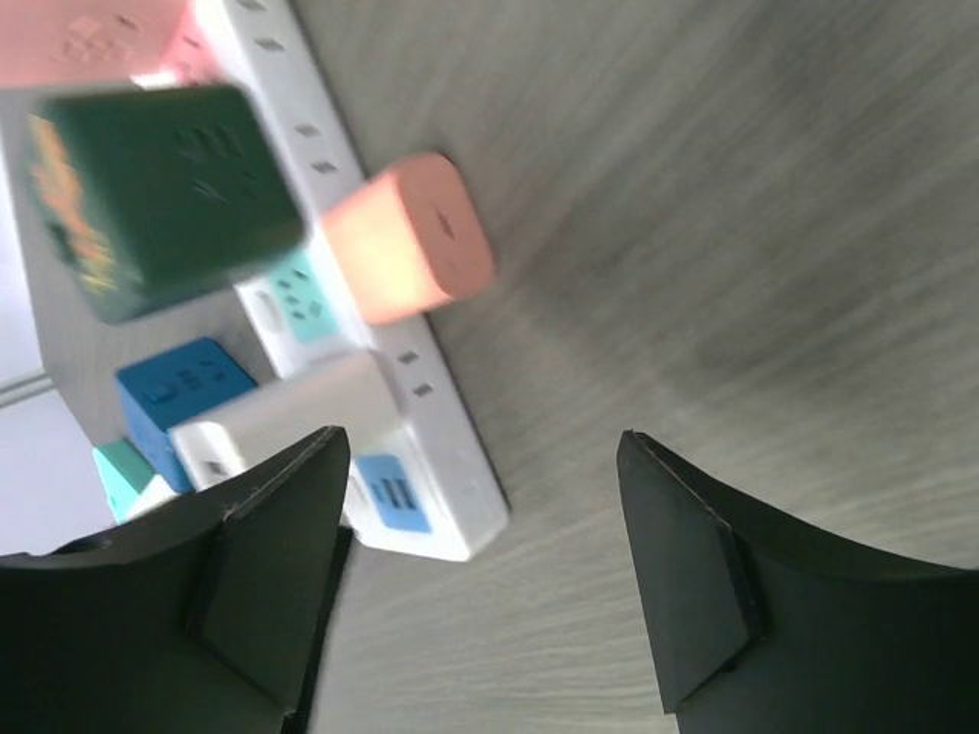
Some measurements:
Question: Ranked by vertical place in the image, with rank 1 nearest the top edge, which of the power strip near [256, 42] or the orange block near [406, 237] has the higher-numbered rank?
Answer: the orange block

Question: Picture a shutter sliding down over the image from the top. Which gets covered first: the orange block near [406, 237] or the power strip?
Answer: the power strip

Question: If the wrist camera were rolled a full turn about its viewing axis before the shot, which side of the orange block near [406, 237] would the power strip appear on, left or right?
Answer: left

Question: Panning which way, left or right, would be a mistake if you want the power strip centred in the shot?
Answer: right

